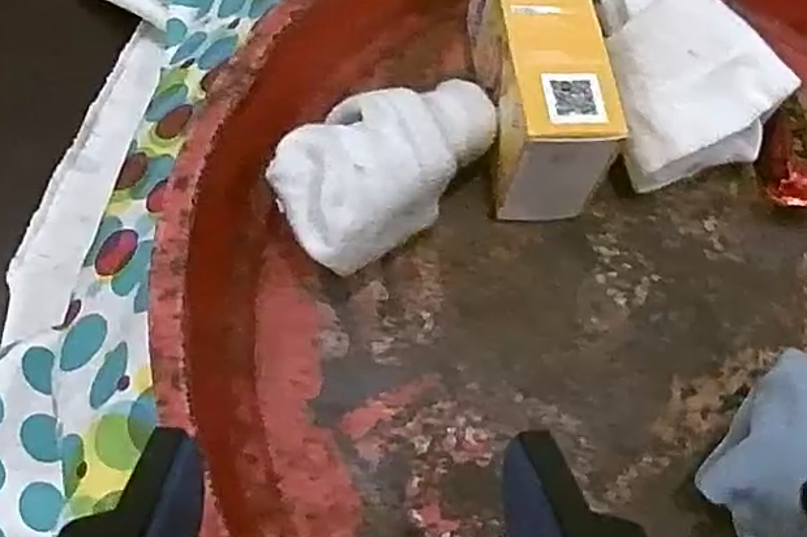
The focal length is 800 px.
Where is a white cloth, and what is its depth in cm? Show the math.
Position in the image: (360, 183)
Edge pixels: (352, 98), (427, 225)
Apparent size = √((427 − 352)² + (225 − 98)²) = 147 px
True size ≈ 4.3 cm
Distance from the camera = focal length × true size / apparent size = 800 × 4.3 / 147 = 23.4 cm
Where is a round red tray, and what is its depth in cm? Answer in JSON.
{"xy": [352, 417], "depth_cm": 22.7}
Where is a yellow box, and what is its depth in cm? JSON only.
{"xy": [541, 52], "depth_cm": 22.3}
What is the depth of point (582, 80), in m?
0.22
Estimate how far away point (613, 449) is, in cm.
22.3
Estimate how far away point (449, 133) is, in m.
0.23
